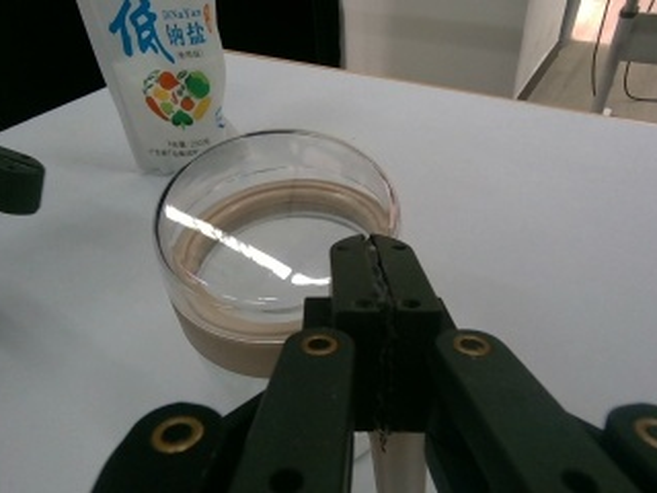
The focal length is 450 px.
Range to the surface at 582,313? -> roughly 23.4 cm
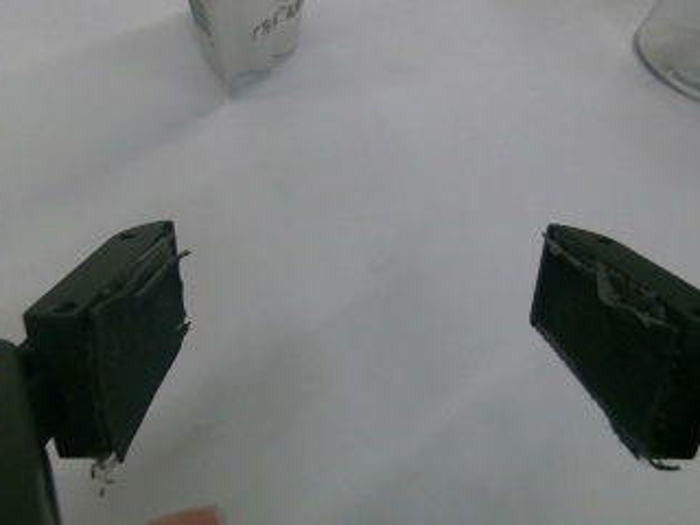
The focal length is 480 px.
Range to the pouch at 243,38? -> roughly 18.4 cm
